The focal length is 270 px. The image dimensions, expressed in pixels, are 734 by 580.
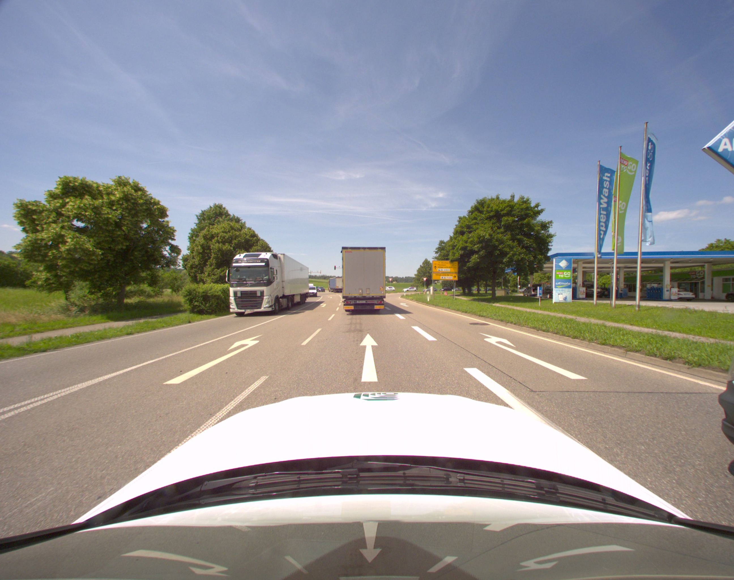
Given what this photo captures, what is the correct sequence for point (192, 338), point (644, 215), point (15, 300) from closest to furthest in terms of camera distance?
point (192, 338)
point (644, 215)
point (15, 300)

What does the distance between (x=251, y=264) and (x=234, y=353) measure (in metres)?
11.1

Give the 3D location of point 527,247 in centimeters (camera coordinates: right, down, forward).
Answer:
(1731, -455, 3060)

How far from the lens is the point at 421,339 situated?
8215 mm

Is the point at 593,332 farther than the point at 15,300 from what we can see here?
No

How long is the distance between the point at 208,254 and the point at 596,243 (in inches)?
1582

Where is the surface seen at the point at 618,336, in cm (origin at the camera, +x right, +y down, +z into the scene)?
(595, 115, 664)

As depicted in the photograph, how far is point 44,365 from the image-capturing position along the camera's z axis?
19.4ft

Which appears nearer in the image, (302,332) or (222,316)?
(302,332)

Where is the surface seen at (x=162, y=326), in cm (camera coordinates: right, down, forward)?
(-926, 165, 1215)

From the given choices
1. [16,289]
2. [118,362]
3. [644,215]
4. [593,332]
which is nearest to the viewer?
[118,362]

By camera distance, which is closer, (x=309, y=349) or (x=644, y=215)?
(x=309, y=349)

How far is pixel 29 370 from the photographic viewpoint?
5611 mm

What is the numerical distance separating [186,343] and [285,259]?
12098mm

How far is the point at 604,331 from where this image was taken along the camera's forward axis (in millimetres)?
7438

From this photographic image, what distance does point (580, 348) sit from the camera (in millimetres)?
6832

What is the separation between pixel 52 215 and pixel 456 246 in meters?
31.5

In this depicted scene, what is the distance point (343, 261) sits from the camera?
15.6 m

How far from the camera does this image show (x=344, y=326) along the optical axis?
448 inches

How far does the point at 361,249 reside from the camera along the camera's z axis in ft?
51.7

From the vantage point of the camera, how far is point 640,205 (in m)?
14.4

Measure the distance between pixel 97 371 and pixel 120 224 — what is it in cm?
1624

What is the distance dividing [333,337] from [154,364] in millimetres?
4511
